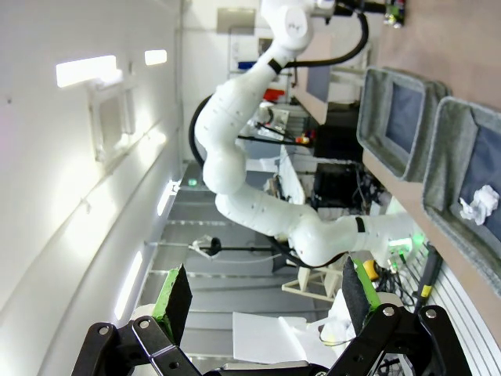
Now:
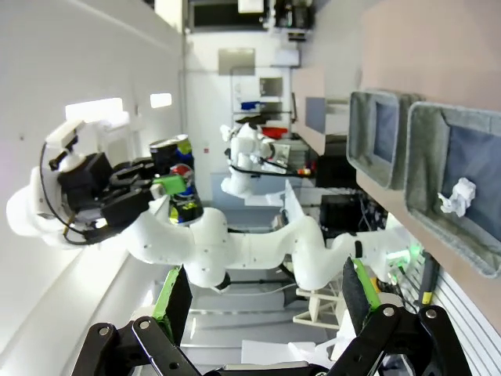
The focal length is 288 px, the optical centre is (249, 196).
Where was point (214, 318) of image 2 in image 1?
[203, 281]
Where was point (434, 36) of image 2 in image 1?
[469, 26]
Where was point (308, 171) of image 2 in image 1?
[307, 139]
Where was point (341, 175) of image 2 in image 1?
[341, 146]
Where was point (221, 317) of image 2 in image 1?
[209, 280]
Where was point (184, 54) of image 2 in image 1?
[182, 12]
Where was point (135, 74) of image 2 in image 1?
[130, 30]
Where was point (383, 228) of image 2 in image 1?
[379, 204]
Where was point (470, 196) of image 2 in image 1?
[492, 206]
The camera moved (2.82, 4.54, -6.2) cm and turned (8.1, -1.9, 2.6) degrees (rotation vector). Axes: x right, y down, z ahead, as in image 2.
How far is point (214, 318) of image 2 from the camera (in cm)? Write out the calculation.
Same point in image 1: (203, 281)
Lens distortion: too large to triangulate
Depth: about 354.0 cm
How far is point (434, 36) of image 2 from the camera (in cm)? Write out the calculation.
Same point in image 1: (469, 26)
Lens distortion: too large to triangulate
Depth: about 44.6 cm
